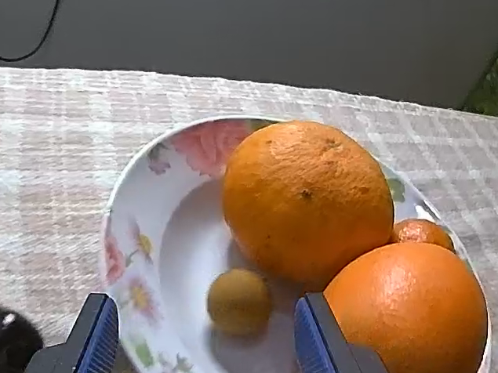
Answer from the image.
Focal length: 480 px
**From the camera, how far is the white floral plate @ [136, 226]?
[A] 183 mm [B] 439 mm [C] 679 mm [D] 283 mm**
A

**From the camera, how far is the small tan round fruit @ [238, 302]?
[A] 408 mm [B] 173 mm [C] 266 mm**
B

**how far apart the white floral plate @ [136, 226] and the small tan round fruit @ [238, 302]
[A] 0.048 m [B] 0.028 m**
A

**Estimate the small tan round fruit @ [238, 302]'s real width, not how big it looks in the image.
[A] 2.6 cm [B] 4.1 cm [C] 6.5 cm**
A

